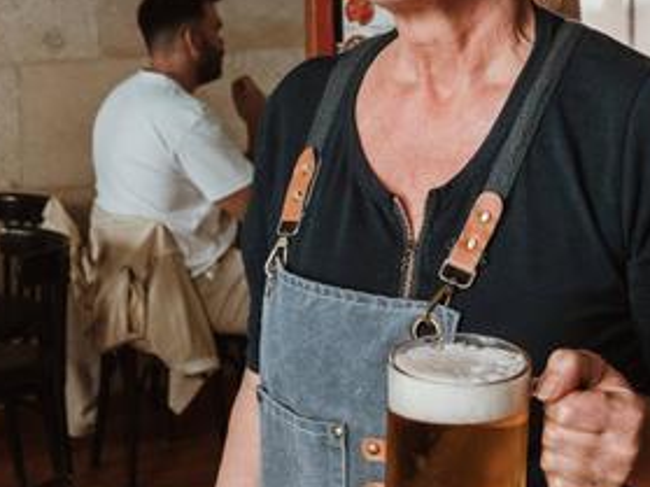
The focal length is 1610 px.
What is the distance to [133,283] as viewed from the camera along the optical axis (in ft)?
17.6

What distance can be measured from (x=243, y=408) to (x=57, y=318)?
3104 millimetres

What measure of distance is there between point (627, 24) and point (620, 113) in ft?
26.6

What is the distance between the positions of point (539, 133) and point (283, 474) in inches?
17.5

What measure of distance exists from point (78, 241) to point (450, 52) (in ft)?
13.5

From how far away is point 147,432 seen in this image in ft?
20.2

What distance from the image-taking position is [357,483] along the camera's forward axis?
5.20 ft

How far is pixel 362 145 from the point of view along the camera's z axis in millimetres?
1646

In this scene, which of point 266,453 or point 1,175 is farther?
point 1,175

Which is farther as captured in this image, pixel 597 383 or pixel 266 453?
pixel 266 453

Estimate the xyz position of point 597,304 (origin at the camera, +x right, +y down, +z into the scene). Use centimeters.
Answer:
(25, 5, 145)

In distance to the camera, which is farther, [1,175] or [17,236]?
[1,175]

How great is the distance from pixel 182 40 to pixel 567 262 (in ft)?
13.5

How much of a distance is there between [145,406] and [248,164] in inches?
53.4

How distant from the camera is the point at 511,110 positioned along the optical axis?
60.2 inches

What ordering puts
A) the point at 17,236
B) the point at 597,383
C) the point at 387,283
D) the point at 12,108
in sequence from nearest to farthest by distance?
the point at 597,383 → the point at 387,283 → the point at 17,236 → the point at 12,108

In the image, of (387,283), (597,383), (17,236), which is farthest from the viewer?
(17,236)

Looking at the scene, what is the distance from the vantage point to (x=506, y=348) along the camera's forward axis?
52.5 inches

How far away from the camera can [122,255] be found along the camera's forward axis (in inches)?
211

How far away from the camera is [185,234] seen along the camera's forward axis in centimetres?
547

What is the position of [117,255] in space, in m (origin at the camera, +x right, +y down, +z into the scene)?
(-0.69, 0.04, 5.37)

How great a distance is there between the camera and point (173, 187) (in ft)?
17.7

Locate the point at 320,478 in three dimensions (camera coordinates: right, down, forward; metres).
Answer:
(0.00, 0.23, 1.61)
